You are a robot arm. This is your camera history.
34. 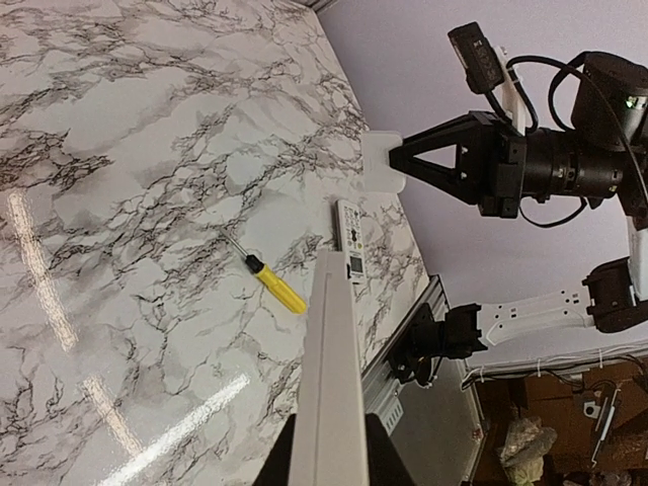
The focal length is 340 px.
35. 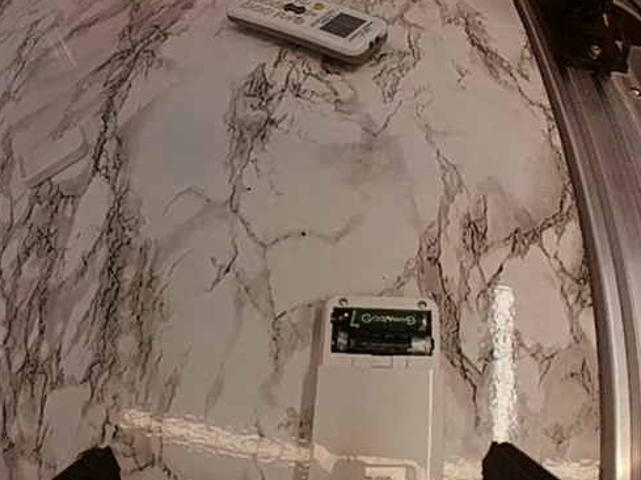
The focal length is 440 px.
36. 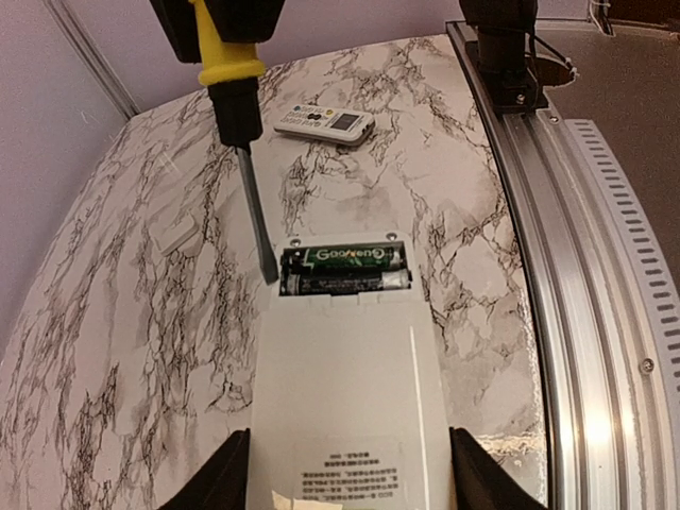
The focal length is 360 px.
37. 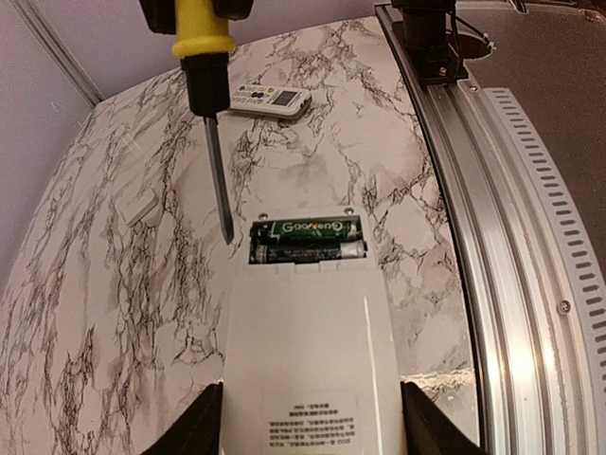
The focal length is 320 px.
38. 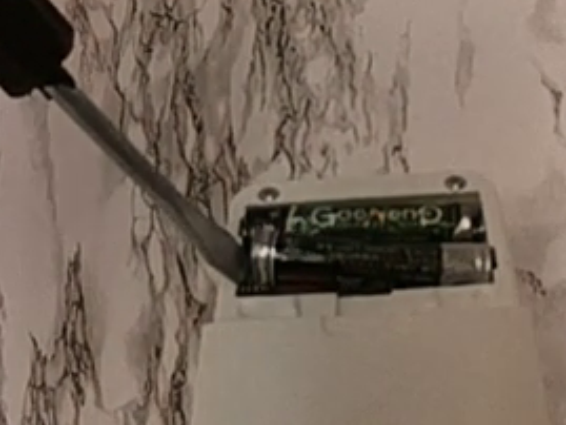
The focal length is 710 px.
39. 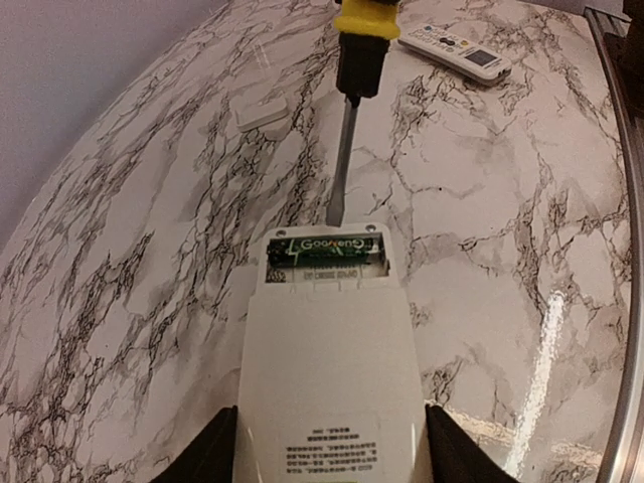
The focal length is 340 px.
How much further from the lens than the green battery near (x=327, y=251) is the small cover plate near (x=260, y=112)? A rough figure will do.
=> 195 mm.
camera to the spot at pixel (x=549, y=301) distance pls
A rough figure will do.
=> 184 mm.
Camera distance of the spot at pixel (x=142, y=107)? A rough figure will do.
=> 419 mm.
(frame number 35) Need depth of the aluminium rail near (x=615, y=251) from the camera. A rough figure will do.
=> 219 mm.
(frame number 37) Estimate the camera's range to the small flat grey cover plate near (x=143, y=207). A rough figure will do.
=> 374 mm.
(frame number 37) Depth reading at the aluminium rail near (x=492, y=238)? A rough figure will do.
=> 243 mm.
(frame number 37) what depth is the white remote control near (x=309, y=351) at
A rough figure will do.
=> 93 mm.
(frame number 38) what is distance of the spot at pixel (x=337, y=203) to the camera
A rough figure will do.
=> 132 mm.
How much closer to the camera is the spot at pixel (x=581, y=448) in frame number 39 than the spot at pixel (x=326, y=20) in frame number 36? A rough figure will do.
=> 410 mm.
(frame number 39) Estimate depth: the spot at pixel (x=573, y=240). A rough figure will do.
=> 198 mm.
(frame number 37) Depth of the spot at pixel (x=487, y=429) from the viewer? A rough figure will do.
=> 173 mm.
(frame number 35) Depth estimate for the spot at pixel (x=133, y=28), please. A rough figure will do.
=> 364 mm.
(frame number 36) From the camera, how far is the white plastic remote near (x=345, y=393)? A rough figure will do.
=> 94 mm.
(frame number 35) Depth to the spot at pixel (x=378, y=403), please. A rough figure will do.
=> 176 mm.
